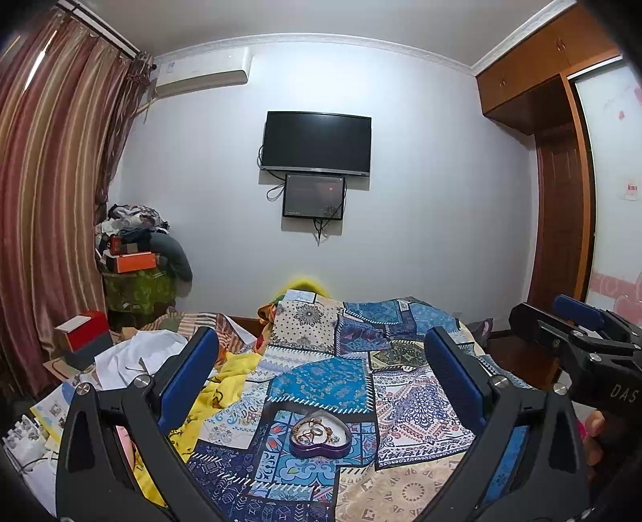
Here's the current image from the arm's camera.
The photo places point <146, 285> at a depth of 1.28 m.
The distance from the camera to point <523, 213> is 1.70 m.
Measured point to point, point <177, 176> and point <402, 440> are 2.03 m apart.
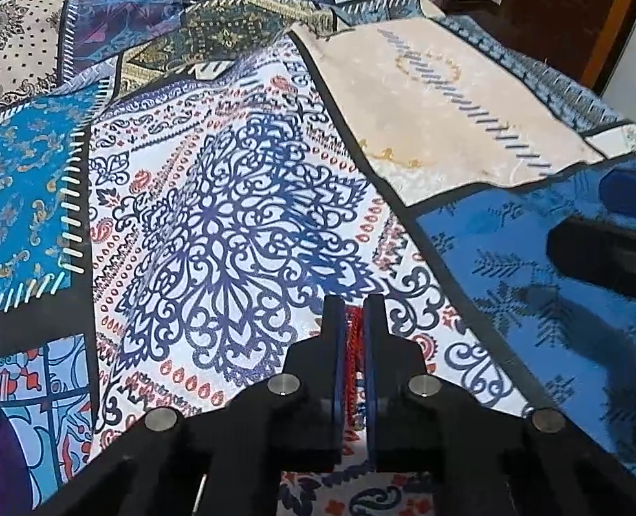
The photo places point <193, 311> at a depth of 0.14 m.
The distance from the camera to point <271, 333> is 0.14 m.
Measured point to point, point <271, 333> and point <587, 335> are 0.11 m apart.
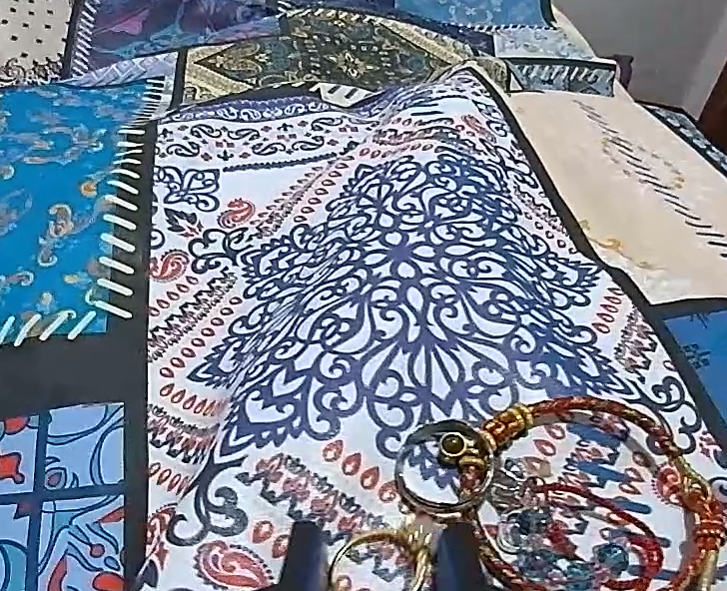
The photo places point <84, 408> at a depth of 0.17 m.
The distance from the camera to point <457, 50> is 0.49 m.
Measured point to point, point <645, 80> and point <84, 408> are 2.20 m apart.
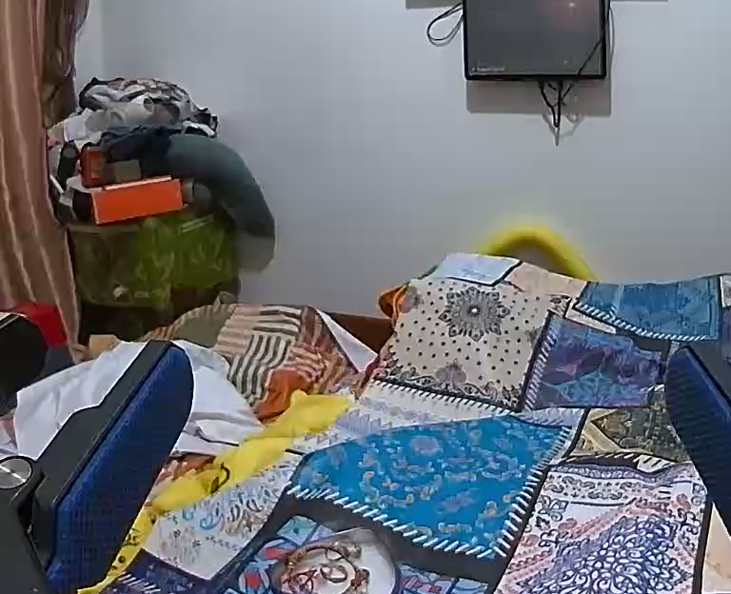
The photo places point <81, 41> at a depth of 2.03 m.
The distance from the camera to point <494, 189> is 1.69 m.
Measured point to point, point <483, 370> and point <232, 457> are 0.37 m apart.
